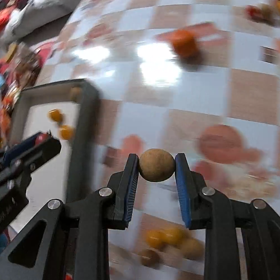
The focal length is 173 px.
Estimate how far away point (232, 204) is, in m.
0.069
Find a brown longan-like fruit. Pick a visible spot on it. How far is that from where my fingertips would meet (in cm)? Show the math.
Where the fingertips would meet: at (157, 163), depth ≈ 12.9 cm
Brown longan-like fruit: at (156, 164), depth ≈ 10.6 cm
Forward = object depth - fingertip depth = 10.6 - 12.9 = -2.3 cm
Right of the fingertips ≈ 0.0 cm
Down from the fingertips ≈ -0.5 cm
Straight-line distance = √(forward² + right² + down²) = √((-2.3)² + 0.0² + (-0.5)²) = 2.4 cm
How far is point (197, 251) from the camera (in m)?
0.134
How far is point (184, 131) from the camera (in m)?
0.190
